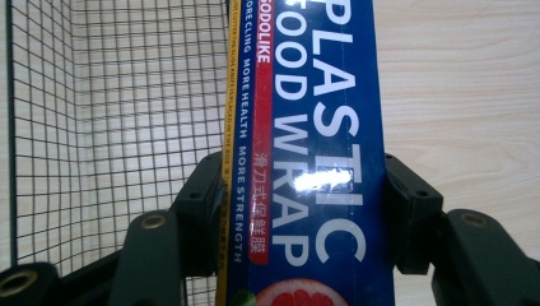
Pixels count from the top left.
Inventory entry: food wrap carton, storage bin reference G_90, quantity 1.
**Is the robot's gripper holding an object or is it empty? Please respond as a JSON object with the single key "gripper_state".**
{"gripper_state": "holding an object"}

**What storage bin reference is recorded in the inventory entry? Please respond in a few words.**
Bin reference G_90.

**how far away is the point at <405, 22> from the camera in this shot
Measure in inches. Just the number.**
11.6

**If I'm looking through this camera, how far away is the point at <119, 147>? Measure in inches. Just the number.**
10.0

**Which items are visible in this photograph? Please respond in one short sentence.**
A blue box of plastic food wrap, a black wire basket, a black gripper and a pale wood-grain surface are visible.

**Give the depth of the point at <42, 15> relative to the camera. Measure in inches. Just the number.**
10.0

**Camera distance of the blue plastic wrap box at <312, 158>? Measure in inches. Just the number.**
3.4

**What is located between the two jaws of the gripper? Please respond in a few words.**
The box of food wrap.

